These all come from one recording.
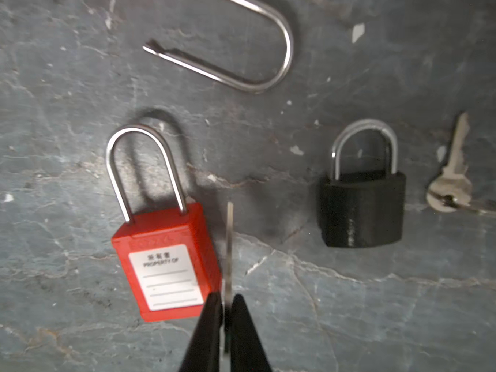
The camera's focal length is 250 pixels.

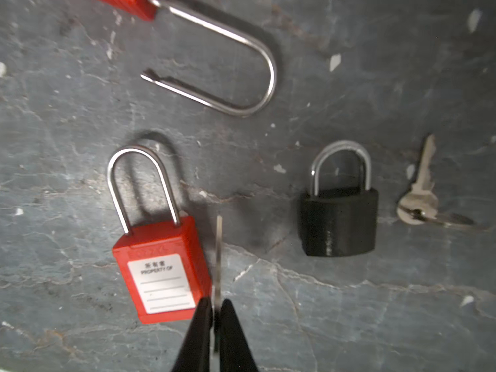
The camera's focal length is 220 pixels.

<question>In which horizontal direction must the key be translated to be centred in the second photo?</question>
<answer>left</answer>
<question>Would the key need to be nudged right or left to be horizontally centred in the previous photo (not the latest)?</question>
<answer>left</answer>
